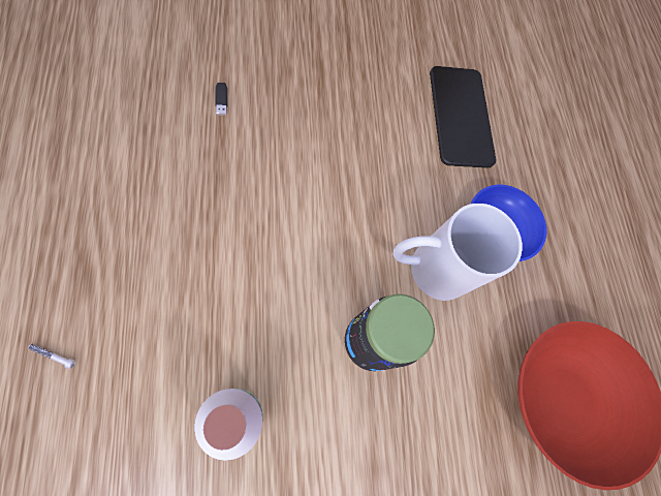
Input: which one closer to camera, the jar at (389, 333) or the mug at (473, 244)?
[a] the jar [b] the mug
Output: [a]
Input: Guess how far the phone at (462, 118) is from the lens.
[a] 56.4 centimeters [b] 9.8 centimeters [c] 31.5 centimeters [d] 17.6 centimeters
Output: [a]
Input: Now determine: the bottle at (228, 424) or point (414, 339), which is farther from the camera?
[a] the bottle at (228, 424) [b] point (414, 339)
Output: [b]
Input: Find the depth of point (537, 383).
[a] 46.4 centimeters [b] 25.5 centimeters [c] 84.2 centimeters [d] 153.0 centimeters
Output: [a]
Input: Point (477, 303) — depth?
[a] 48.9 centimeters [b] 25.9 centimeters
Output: [a]
